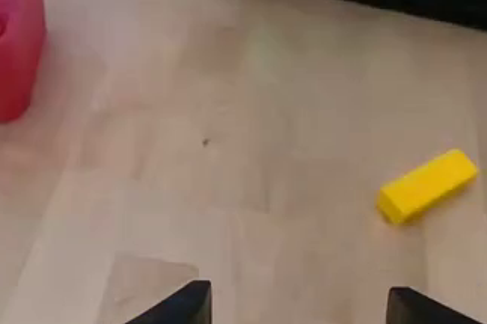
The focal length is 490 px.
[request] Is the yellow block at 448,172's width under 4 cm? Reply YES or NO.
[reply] YES.
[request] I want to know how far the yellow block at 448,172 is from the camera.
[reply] About 329 mm.
